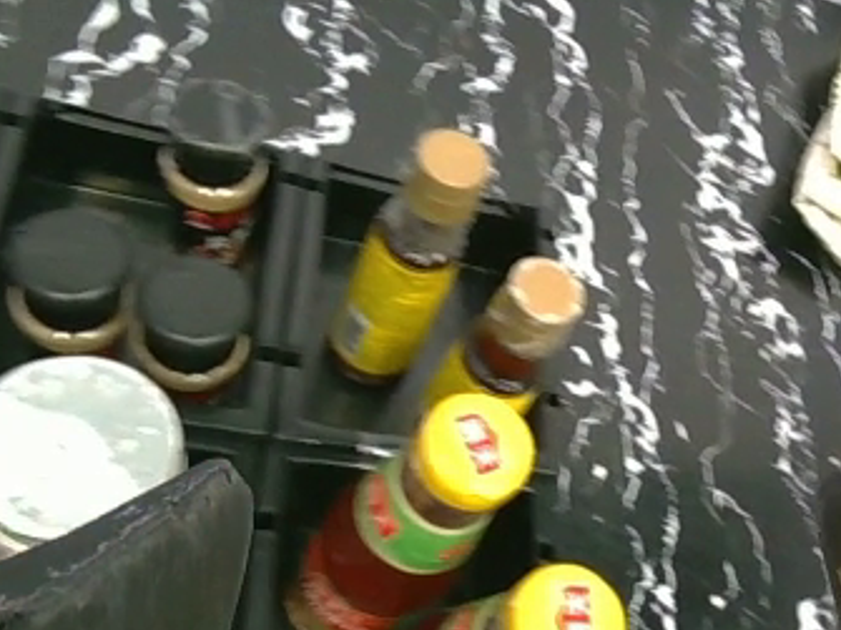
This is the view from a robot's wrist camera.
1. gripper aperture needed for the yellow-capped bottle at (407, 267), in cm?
It measures about 3.9 cm.
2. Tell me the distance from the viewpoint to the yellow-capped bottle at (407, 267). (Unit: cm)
Maybe 40.0 cm.
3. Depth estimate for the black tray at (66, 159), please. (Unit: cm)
45.7 cm from the camera.
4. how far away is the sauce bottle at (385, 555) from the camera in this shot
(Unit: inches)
About 12.5 in.
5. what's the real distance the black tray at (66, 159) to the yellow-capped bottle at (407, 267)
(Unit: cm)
Looks like 18.8 cm.
